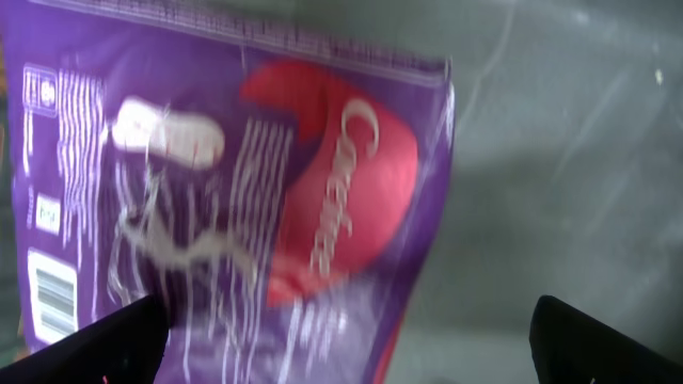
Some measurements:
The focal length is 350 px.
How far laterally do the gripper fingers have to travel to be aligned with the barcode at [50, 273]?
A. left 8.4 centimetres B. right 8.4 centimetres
A. left 8.4 centimetres

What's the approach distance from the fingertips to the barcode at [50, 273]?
0.9 centimetres.

